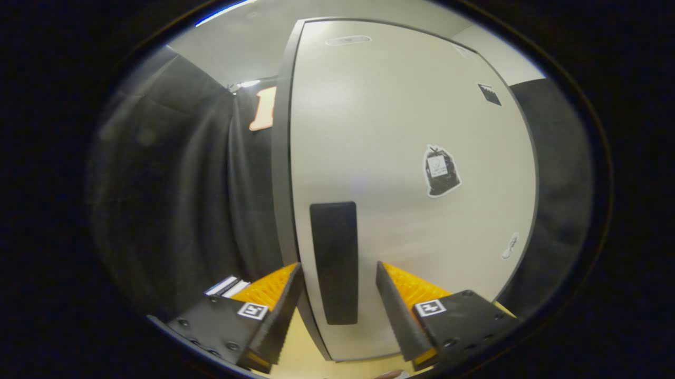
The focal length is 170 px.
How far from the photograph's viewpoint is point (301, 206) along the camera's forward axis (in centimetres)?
13.7

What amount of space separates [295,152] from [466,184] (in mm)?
162

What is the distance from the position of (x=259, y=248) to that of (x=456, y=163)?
865 millimetres

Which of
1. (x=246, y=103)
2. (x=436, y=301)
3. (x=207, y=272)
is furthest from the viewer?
(x=246, y=103)

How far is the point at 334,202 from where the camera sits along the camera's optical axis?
0.448ft

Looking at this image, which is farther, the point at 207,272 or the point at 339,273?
the point at 207,272

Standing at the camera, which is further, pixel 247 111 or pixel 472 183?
pixel 247 111

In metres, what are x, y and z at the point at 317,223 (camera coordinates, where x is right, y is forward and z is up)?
(-0.020, 0.137, -0.026)

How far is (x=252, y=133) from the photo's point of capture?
28.95 inches

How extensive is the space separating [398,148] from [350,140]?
0.041 m

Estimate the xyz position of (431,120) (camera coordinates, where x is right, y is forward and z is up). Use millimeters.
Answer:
(85, 133, 83)

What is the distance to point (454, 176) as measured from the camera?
137 millimetres

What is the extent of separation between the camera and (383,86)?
0.427ft

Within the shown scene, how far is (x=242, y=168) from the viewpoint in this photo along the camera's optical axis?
29.15 inches

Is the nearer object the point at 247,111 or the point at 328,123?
the point at 328,123

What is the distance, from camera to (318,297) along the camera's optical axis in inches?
5.50

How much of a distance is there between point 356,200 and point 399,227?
46 millimetres

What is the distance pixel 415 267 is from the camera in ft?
0.464

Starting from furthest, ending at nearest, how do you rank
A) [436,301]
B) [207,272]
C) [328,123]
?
[207,272] > [328,123] > [436,301]

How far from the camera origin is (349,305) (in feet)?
0.458

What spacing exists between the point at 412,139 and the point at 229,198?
87.5 cm

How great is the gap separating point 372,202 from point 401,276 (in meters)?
0.071

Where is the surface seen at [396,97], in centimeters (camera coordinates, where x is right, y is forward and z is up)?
(5.2, 13.1, 10.6)
